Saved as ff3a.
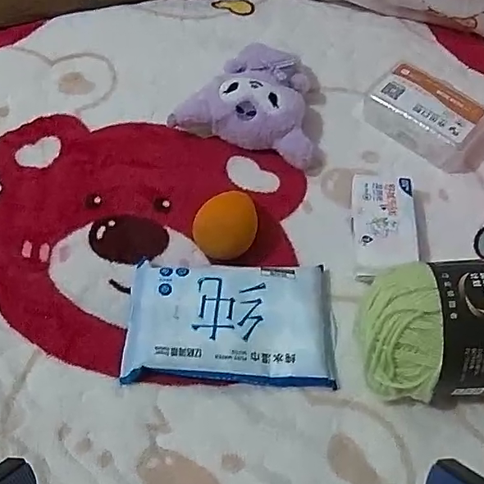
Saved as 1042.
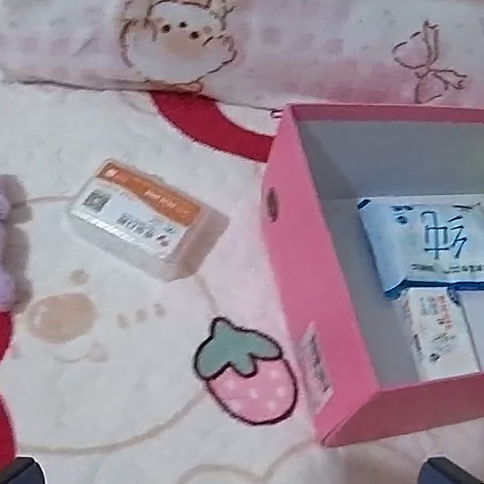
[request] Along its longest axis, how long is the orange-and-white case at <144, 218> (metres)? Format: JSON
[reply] {"estimate_m": 0.104}
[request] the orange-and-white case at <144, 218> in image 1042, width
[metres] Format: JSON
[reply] {"estimate_m": 0.062}
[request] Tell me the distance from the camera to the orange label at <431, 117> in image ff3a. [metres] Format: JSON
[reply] {"estimate_m": 0.420}
